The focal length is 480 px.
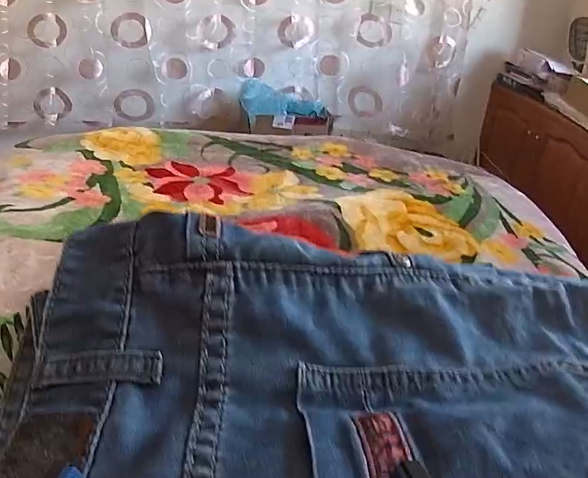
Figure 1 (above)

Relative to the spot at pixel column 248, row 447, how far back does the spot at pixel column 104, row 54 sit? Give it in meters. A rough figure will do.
1.5 metres.
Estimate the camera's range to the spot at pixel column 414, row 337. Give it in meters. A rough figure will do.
0.2 metres.
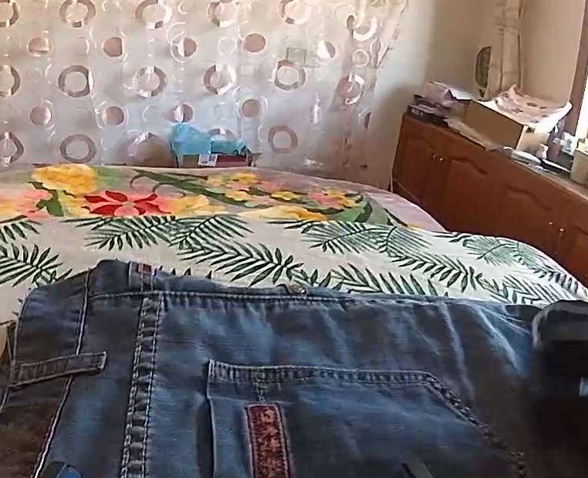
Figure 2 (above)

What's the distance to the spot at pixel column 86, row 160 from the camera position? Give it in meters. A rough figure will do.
1.9 metres.
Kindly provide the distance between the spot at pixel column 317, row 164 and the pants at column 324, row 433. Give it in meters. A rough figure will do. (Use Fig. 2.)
2.1 metres.
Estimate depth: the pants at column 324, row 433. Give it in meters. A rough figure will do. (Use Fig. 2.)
0.2 metres.
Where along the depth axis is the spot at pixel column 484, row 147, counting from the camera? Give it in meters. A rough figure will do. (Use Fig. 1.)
2.1 metres.
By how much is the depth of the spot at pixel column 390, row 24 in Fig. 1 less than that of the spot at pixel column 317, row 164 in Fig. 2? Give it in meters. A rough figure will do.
0.5 metres.
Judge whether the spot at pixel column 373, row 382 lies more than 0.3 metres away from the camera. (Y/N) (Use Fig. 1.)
N.
